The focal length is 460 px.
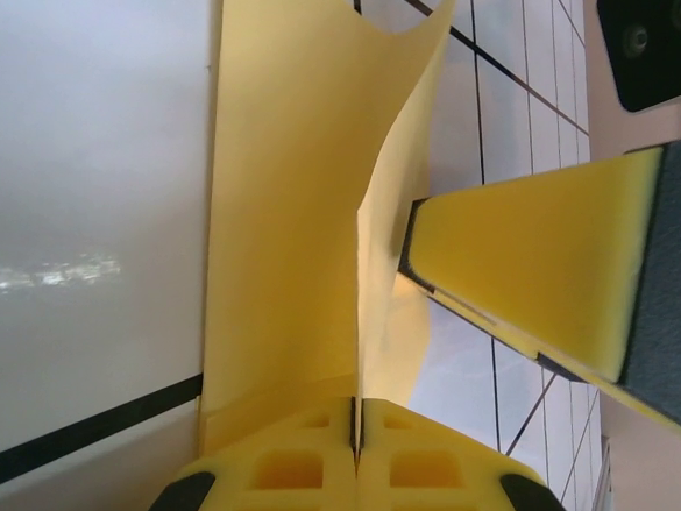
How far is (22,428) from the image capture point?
0.060 meters

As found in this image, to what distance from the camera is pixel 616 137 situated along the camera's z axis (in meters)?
0.570

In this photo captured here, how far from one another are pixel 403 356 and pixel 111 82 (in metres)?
0.108

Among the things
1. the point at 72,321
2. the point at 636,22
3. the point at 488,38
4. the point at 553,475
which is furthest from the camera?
the point at 553,475

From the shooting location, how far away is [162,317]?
77 mm

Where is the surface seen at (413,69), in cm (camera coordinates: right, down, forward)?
(2.4, -6.0, 14.8)

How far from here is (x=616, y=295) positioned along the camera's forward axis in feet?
0.219

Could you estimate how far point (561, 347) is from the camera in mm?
71

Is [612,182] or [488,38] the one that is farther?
[488,38]

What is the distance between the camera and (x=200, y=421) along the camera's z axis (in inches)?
3.27

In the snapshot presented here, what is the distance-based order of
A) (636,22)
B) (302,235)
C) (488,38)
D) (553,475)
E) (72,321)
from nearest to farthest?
1. (72,321)
2. (302,235)
3. (636,22)
4. (488,38)
5. (553,475)

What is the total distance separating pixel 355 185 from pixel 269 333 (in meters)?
0.048

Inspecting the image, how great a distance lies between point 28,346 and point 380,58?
0.115 m

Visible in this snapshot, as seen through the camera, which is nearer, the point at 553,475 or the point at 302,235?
the point at 302,235

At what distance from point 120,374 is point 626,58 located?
157 mm

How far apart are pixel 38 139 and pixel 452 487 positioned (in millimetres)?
77

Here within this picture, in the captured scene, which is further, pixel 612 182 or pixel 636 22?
pixel 636 22

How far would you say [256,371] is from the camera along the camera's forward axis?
94 mm

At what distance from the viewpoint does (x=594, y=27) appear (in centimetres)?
57.1

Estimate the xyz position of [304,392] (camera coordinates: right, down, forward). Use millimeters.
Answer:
(-8, 31, 105)

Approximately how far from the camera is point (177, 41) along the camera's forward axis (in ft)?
0.264

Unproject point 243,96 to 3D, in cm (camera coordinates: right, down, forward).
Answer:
(-1.9, -3.2, 9.2)

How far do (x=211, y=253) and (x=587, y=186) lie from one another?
65 mm
